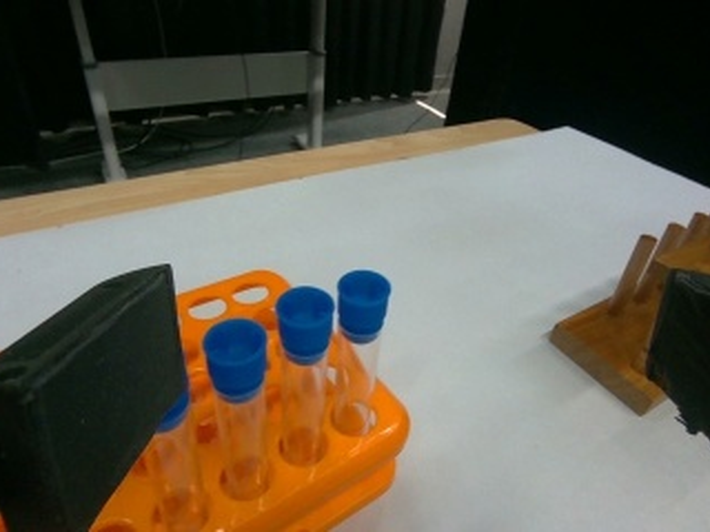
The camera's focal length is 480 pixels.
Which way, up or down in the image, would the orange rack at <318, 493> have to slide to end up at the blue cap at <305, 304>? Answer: up
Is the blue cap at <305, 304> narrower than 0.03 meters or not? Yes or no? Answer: yes
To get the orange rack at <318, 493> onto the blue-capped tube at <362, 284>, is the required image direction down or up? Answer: up
